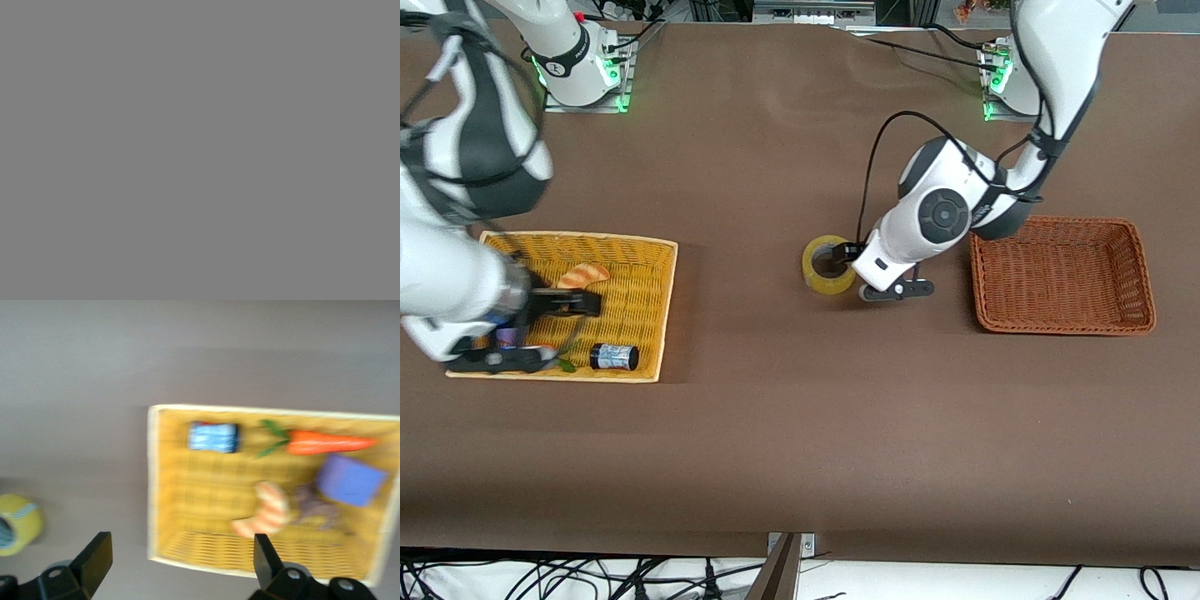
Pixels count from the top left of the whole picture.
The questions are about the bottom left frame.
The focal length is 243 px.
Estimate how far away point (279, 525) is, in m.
0.42
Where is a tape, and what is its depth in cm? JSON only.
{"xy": [22, 515], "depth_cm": 47.1}
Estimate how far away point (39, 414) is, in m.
0.44
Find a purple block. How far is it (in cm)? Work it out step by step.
Position in the image: (349, 480)
Edge pixels: (341, 502), (358, 461)
Apparent size = sqrt((358 - 341)^2 + (502 - 461)^2) = 44 px
Real size ≈ 6.8 cm
Depth = focal length * real size / apparent size = 243 * 6.8 / 44 = 37.6 cm
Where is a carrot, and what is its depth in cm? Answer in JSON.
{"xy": [325, 442], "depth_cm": 38.2}
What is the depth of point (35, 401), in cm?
43.7
